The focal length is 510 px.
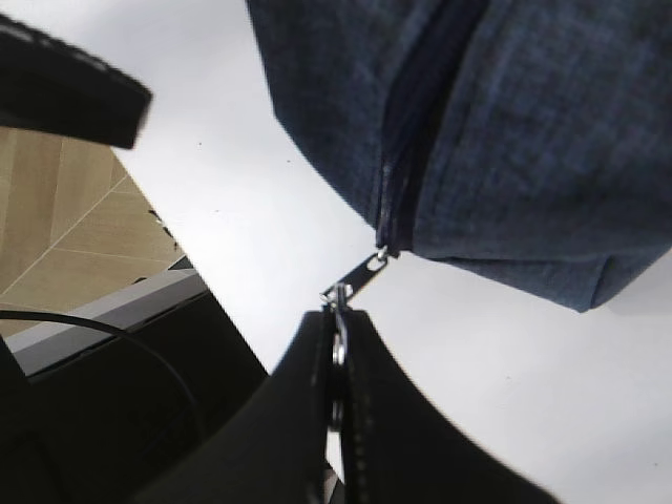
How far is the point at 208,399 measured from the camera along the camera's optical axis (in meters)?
0.523

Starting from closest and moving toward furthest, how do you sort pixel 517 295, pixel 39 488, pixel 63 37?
1. pixel 517 295
2. pixel 63 37
3. pixel 39 488

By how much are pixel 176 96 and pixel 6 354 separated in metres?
0.341

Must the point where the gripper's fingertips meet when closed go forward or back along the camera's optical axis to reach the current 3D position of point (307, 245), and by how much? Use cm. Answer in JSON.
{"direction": "forward", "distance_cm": 14.2}

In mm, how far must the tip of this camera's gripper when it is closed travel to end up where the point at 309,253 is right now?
143

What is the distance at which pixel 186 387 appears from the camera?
0.401 m

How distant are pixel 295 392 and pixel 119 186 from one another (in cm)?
107.4

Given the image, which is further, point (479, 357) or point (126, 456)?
point (126, 456)

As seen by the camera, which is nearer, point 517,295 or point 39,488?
point 517,295

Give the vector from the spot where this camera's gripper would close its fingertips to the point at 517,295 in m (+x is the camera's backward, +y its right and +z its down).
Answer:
(-0.115, 0.083, 0.003)

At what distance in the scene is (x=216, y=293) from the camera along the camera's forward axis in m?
0.270

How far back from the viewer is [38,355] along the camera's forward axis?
1.835ft

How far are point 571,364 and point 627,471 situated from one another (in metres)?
0.048

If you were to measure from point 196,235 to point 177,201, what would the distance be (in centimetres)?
2.2

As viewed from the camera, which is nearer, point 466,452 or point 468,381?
point 466,452

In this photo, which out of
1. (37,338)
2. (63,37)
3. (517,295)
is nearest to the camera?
(517,295)

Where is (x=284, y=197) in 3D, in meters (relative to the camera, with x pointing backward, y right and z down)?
(-0.265, -0.028, -0.018)

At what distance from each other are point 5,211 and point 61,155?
0.199 metres

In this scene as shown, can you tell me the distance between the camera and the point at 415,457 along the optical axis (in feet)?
0.213

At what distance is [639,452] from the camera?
0.217 meters

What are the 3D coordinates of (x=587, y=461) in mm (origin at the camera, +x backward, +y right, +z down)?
(-223, 107, 98)

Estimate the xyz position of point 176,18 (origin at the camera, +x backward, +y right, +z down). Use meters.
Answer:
(-0.285, -0.089, -0.118)

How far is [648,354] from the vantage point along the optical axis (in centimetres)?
21.9

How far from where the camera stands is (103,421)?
0.503m

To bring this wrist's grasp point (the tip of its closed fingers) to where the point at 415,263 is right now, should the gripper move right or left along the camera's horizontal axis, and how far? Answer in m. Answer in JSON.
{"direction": "right", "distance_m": 0.039}

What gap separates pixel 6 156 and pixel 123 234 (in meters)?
0.374

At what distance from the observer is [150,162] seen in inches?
11.25
